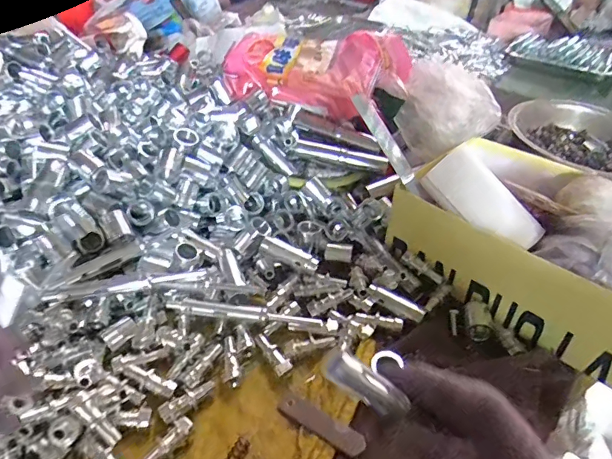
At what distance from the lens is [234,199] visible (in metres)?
0.582

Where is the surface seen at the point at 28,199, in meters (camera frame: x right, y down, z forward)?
(-0.298, -0.032, 0.497)

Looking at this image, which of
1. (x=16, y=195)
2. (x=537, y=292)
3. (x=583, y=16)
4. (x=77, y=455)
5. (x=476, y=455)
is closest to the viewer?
(x=476, y=455)

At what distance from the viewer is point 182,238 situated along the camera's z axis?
0.549 m

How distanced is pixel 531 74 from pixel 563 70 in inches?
2.81

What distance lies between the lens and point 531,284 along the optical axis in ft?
1.512

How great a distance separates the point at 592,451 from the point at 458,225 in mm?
512

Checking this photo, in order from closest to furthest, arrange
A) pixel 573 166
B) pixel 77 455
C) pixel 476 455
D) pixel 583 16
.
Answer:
1. pixel 476 455
2. pixel 77 455
3. pixel 573 166
4. pixel 583 16

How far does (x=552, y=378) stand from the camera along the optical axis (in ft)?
1.344

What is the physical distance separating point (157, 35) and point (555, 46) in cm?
90.2

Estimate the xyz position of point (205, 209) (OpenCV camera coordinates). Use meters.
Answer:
(-0.122, -0.025, 0.564)

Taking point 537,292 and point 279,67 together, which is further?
point 279,67

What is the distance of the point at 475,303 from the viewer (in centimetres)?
51.2

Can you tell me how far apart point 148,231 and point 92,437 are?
0.773 feet

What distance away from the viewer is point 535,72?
1.118m

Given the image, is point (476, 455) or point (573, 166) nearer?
point (476, 455)

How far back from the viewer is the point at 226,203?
57.8cm

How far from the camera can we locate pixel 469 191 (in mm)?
513

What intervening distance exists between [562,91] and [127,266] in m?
1.088

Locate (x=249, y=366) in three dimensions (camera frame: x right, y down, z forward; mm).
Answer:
(-56, 135, 455)

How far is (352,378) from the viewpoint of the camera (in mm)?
256

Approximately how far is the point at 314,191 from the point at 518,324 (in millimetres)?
281

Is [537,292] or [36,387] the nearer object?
[36,387]
